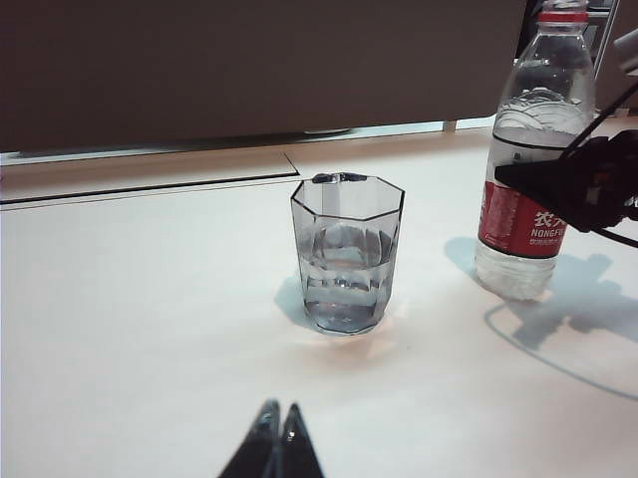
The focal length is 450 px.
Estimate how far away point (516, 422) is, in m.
0.276
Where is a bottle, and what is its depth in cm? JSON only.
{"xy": [533, 110], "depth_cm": 31.7}
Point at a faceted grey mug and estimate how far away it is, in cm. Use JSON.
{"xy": [346, 259], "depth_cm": 30.4}
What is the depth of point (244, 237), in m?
0.468
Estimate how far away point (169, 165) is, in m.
0.638
